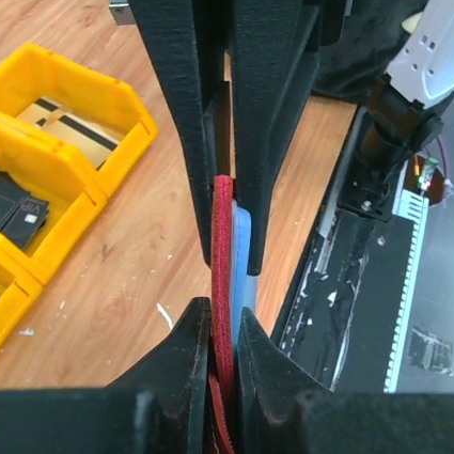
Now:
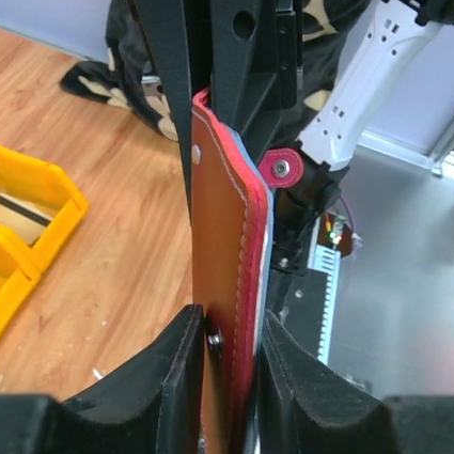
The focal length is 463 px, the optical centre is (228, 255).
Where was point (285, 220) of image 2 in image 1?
[370, 159]
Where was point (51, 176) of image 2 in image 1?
[120, 96]
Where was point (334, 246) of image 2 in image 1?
[422, 192]
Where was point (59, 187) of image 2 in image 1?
[127, 109]
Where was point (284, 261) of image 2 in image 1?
[367, 204]
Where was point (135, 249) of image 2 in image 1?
hidden
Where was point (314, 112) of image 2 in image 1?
[406, 40]
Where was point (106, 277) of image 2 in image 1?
[173, 208]
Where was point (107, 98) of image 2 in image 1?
hidden
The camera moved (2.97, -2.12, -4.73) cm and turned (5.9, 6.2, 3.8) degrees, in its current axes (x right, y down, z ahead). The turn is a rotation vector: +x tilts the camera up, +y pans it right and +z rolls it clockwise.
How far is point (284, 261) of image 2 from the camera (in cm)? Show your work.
In image 1: (367, 204)
Lens distortion: small
Corrected for the turn = (367, 204) rotated by (-5.9, -6.2, -3.8) degrees = (311, 245)
Shift in x = 311 - 284 = 27 px
Pixels from centre = 311 - 228 = 83 px
Depth = (focal length * move right - pixels from centre * move ahead) / shift = (463 * 2.97 - 83 * (-4.73)) / 27 = (1375.11 - (-392.59)) / 27 = 1767.7 / 27 = 65.5 cm
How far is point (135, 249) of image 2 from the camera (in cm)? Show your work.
In image 1: hidden, so can't triangulate
Estimated depth: about 62.8 cm
